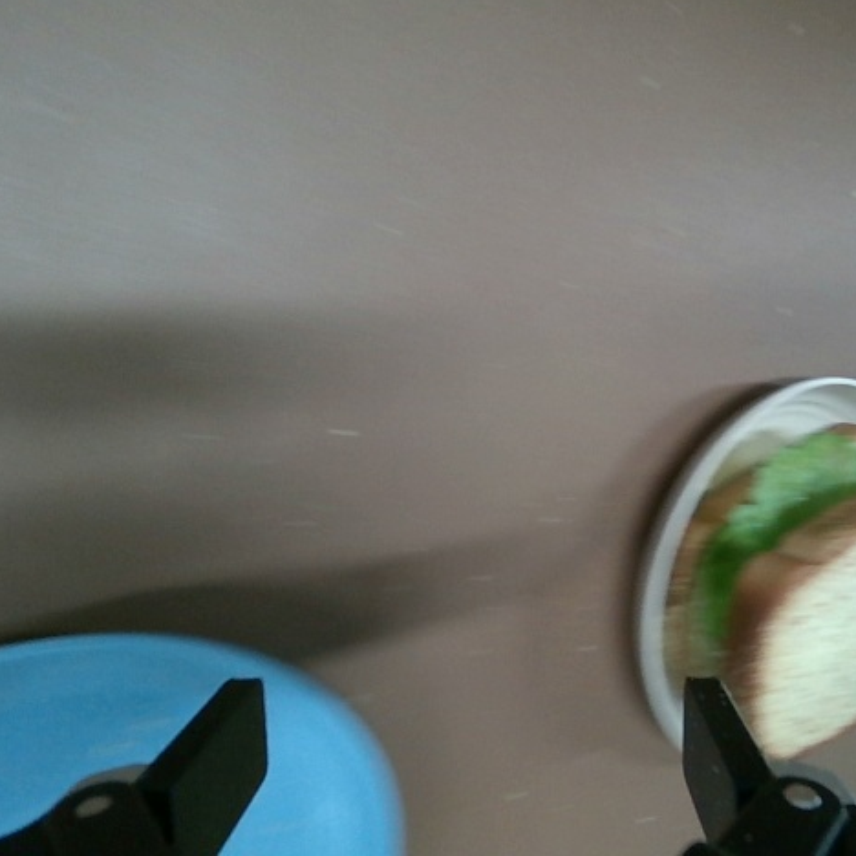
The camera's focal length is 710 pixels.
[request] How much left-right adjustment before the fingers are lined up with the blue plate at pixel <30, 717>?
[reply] Approximately 13cm left.
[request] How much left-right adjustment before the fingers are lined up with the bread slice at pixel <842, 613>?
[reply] Approximately 14cm right.
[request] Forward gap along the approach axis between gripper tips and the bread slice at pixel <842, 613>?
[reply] Estimated 12cm.
